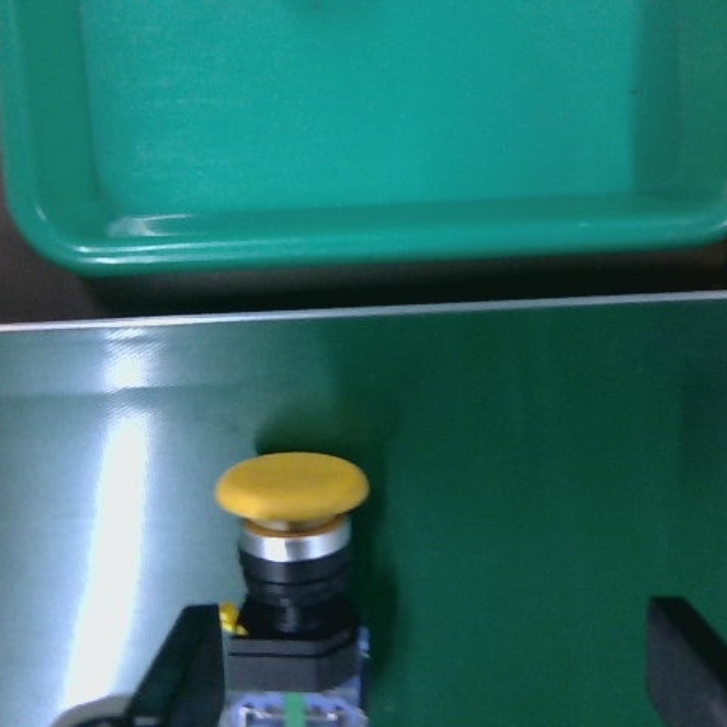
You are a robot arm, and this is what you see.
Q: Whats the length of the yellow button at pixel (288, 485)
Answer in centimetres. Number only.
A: 3.7
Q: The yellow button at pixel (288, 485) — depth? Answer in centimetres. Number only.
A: 17.2
